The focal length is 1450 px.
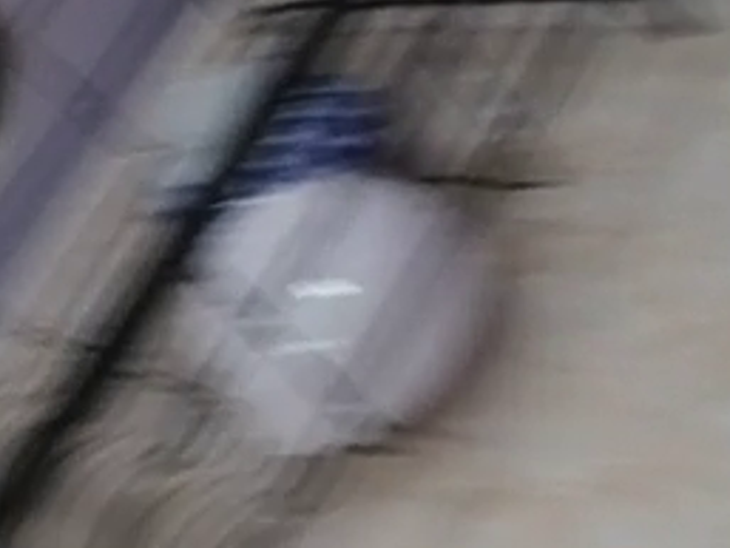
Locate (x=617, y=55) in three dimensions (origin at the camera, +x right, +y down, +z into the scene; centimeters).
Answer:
(10.4, -9.0, 59.3)

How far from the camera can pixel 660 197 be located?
0.530 meters

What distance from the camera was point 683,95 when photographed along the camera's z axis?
1.821 ft

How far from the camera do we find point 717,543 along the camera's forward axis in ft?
1.401

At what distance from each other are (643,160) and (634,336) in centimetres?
8.3

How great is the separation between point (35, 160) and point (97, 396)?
1.531 ft

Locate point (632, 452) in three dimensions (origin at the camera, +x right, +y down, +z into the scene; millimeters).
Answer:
(87, 58, 468)

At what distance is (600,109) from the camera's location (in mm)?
579

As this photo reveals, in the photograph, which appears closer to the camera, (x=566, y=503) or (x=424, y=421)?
(x=566, y=503)

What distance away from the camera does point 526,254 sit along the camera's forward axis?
1.818ft

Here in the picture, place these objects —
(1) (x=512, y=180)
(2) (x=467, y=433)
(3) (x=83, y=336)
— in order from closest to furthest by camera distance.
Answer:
(2) (x=467, y=433)
(1) (x=512, y=180)
(3) (x=83, y=336)

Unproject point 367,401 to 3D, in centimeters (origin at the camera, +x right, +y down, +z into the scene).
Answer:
(0.1, 4.4, 50.0)

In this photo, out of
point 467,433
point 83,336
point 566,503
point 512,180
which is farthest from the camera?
point 83,336

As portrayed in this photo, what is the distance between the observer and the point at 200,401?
0.615m

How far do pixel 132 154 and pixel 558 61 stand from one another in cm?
27.7

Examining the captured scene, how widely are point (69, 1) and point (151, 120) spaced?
10.4 cm

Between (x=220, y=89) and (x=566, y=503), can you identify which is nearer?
(x=566, y=503)

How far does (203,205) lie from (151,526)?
0.217m

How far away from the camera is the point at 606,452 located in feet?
1.554

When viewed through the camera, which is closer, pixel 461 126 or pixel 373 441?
pixel 373 441

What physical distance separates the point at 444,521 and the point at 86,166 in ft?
1.435

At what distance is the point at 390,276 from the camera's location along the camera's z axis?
491 mm

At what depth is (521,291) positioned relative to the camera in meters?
0.545
